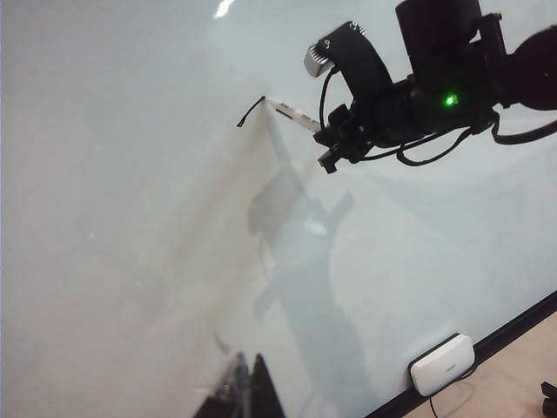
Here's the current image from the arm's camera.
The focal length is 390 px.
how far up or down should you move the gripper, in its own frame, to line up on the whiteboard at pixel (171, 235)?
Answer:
19.4 cm down
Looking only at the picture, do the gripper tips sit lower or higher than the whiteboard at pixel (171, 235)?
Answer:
lower
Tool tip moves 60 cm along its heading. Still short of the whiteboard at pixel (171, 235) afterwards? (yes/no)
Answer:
no
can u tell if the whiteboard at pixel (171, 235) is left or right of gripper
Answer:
left
